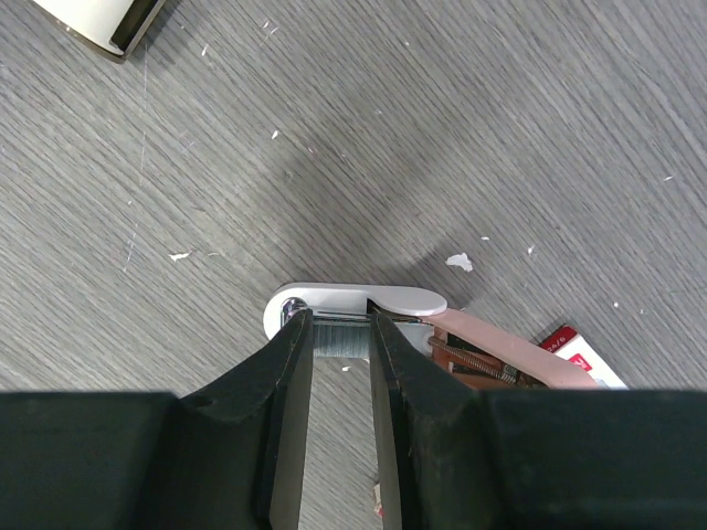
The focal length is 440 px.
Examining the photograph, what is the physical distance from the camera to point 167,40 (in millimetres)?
141

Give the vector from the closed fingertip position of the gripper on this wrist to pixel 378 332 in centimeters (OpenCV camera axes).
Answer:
(1.1, 0.0, -2.8)

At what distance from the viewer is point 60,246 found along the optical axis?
0.524 feet

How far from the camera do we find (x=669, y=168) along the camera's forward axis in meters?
0.16

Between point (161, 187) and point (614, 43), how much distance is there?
0.17 m

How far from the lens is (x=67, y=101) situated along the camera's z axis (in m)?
0.15

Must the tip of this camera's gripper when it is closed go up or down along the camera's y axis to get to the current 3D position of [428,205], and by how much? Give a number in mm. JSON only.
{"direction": "up", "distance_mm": 41}

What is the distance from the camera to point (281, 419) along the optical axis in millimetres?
82

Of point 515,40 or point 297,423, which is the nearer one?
point 297,423

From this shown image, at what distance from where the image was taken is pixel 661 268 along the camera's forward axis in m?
0.17

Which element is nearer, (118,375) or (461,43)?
(461,43)

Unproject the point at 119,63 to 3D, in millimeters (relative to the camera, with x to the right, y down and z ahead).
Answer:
(-74, -67, 139)

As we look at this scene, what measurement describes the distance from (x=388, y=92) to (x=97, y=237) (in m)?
0.12

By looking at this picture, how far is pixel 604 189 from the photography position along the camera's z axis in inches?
6.31

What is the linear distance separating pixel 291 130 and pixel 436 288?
0.263 feet

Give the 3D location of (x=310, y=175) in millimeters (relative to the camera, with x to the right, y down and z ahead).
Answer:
(-13, -34, 155)

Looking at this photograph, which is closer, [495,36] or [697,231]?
[495,36]

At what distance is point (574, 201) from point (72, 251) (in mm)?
189

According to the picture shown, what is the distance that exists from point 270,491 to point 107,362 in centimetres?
13.2

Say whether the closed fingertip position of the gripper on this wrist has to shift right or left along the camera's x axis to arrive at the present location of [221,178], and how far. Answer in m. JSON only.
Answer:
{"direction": "left", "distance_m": 0.043}

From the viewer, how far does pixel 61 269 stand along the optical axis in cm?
16.2

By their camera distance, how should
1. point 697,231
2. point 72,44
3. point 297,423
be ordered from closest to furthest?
1. point 297,423
2. point 72,44
3. point 697,231

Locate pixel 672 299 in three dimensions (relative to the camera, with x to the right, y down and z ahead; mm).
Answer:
(132, 12, 174)

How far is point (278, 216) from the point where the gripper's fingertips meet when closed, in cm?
4.5

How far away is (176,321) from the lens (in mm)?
170

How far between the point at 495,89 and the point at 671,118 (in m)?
0.07

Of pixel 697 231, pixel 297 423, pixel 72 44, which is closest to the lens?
pixel 297 423
